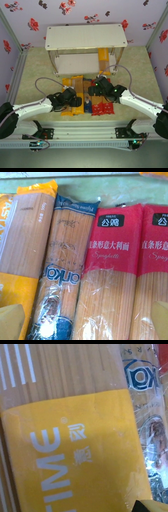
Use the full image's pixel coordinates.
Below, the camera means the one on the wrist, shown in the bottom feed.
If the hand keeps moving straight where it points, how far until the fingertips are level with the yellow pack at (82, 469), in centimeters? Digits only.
1.0
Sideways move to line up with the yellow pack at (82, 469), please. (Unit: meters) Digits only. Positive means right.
0.011
